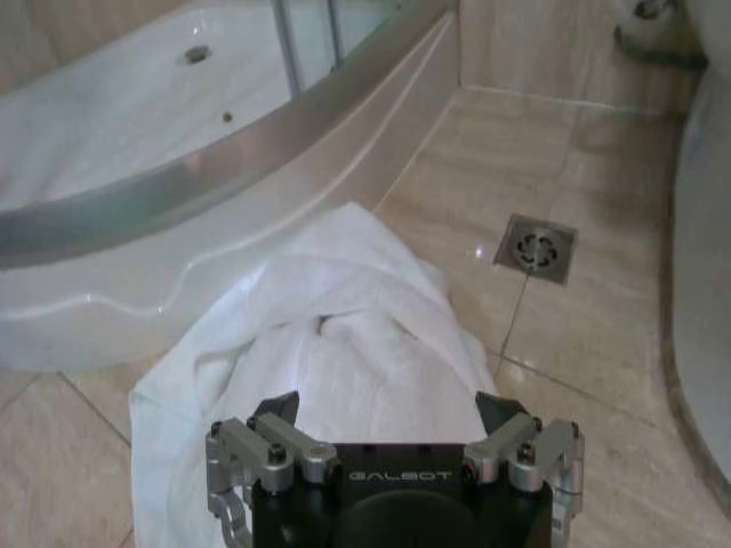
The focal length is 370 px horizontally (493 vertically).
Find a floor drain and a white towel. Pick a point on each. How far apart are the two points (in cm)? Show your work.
Floor drain: at (537, 248), depth ~ 57.7 cm
White towel: at (344, 320), depth ~ 37.8 cm
Offset across the image ~ 29.6 cm
Depth offset = 57.7 - 37.8 = 19.9 cm
Straight-line distance = sqrt(offset across the image**2 + depth offset**2) = sqrt(29.6**2 + 19.9**2) = 35.7 cm
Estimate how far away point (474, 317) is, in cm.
52.1
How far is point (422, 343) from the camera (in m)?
0.355
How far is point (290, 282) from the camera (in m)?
0.456
